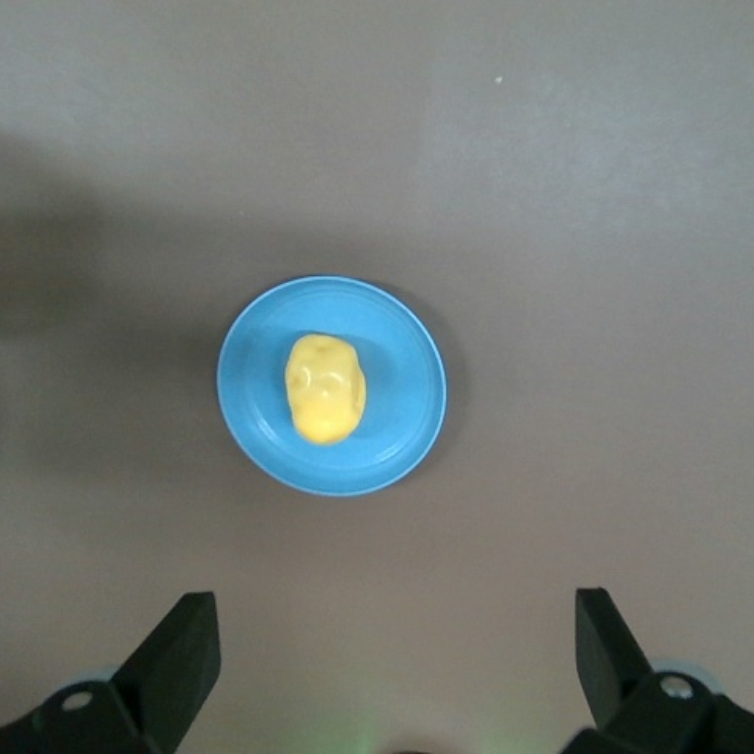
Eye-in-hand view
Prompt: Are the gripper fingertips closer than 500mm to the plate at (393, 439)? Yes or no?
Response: yes

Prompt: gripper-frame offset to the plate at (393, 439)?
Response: 25mm to the left, 38mm down, 383mm forward

